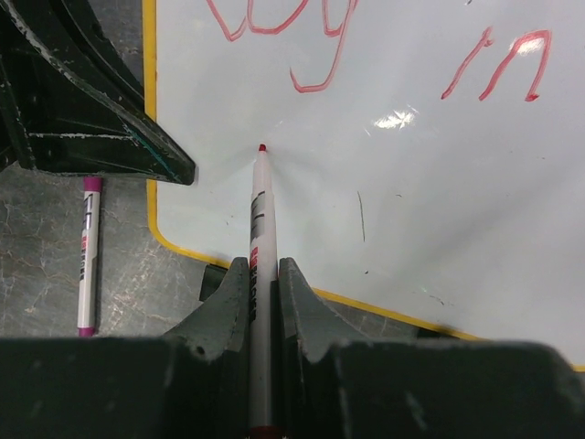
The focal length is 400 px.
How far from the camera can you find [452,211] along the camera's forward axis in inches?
7.85

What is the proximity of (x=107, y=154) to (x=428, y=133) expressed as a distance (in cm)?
15.7

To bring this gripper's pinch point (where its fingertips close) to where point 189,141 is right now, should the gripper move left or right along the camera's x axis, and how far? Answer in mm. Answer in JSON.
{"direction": "left", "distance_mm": 43}

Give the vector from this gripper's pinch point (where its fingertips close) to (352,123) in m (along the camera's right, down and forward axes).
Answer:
(0.036, -0.061, 0.030)

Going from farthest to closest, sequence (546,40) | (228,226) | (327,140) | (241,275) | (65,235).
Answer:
1. (65,235)
2. (228,226)
3. (327,140)
4. (546,40)
5. (241,275)

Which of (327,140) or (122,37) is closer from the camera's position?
(327,140)

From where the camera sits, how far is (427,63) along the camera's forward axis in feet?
0.514

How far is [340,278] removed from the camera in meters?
0.245

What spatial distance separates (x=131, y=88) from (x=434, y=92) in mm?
142

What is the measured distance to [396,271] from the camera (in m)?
0.233

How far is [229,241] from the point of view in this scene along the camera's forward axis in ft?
0.791

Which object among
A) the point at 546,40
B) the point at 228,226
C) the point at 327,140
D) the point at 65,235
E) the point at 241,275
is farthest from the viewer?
the point at 65,235

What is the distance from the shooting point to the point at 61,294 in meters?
0.265

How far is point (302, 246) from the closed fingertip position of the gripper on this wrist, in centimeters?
8.5

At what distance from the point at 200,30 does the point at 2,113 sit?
101mm

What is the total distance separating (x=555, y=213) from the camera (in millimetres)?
190

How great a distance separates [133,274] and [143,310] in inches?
1.02

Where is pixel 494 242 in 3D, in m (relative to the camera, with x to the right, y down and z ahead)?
(0.103, 0.012, 0.207)

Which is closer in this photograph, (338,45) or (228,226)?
(338,45)

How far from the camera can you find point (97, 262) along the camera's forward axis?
0.882ft

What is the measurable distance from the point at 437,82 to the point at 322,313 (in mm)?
115

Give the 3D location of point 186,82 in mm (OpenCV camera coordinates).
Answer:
(-49, -63, 179)

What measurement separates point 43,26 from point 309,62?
0.112 meters

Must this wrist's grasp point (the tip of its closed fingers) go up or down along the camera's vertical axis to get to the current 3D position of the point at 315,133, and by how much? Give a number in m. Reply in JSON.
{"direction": "up", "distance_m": 0.058}

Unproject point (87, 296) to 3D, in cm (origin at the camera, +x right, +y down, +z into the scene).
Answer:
(-13.8, 5.2, 25.7)

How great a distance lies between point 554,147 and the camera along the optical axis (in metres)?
0.170

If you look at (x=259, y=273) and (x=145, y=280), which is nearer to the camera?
(x=259, y=273)
